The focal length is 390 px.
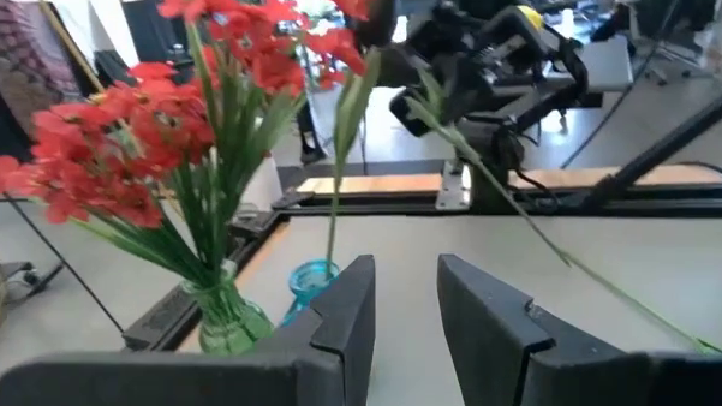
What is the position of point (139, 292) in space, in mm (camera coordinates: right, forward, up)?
(-1272, 2247, -516)

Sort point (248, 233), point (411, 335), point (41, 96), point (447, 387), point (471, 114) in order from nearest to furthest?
point (447, 387)
point (411, 335)
point (471, 114)
point (248, 233)
point (41, 96)

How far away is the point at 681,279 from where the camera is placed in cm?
42.8

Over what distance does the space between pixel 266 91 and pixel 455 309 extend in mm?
229

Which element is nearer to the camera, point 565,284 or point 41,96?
point 565,284

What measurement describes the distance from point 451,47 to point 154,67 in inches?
11.53

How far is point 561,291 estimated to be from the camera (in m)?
0.445

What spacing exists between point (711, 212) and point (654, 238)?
0.355 feet

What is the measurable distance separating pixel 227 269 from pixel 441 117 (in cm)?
25.4

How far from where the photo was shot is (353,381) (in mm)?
68

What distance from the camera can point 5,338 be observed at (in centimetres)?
210.2

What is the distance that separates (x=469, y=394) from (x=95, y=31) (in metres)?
5.771

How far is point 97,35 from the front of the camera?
4553 mm

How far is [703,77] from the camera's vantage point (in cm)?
342.8

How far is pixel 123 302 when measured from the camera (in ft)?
7.194

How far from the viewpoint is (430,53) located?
1.439 feet

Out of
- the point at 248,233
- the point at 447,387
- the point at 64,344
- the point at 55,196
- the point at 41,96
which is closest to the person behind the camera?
the point at 55,196

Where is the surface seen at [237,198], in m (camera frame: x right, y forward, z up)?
(-0.099, 0.316, 0.003)

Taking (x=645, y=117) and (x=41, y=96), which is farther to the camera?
(x=41, y=96)

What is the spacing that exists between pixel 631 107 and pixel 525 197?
326.8 cm

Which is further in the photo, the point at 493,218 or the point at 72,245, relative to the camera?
the point at 72,245

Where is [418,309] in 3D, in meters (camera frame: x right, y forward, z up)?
(0.070, 0.464, -0.128)

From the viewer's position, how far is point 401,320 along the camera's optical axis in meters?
0.453
